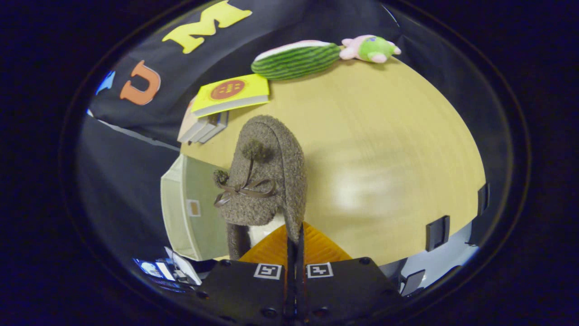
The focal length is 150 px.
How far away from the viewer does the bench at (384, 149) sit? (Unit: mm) 248 millimeters
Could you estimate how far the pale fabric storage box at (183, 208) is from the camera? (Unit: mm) 210 millimeters
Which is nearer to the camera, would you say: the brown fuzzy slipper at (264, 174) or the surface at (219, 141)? The brown fuzzy slipper at (264, 174)
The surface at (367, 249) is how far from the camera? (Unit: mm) 196 millimeters
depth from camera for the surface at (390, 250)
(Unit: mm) 175 millimeters
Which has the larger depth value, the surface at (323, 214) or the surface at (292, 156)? The surface at (323, 214)
